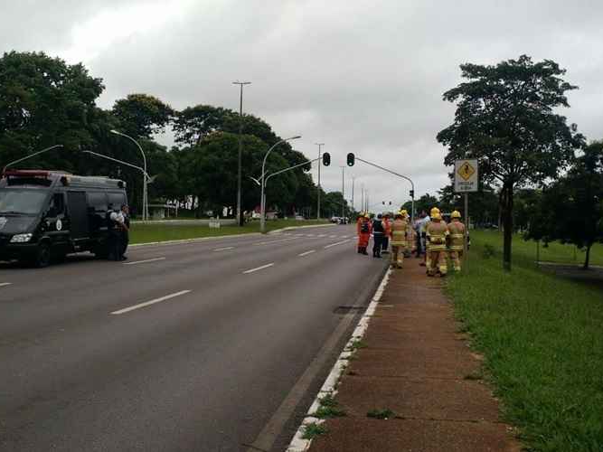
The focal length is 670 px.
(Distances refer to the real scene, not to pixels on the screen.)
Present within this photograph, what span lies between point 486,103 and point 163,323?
105 ft

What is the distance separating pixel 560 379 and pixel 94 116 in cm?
5945

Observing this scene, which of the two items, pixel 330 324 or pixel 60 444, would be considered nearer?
pixel 60 444

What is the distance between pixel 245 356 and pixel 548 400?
328 cm

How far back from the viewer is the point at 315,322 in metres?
9.88

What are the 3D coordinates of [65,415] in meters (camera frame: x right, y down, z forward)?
(-1.80, 1.45, 5.10)

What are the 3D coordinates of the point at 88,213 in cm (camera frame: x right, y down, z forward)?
(-605, -35, 1894)

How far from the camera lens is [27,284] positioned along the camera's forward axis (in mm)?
13272

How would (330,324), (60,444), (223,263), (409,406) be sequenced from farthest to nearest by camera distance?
(223,263) > (330,324) > (409,406) > (60,444)

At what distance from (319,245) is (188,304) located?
2252 cm

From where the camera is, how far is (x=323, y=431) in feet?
15.5

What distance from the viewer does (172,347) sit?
7674mm

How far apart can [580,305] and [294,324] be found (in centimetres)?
695

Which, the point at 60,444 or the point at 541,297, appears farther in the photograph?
the point at 541,297

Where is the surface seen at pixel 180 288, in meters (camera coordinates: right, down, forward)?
(-2.40, 1.24, 13.26)

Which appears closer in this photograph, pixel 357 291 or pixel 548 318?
pixel 548 318

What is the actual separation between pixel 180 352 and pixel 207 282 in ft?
23.9

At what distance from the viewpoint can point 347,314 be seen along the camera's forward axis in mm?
10830

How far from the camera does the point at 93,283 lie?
1373 centimetres

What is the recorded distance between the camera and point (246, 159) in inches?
2362

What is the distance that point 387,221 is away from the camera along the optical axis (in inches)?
1079

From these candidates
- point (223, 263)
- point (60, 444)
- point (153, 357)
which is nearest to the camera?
point (60, 444)

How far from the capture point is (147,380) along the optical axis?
6194mm
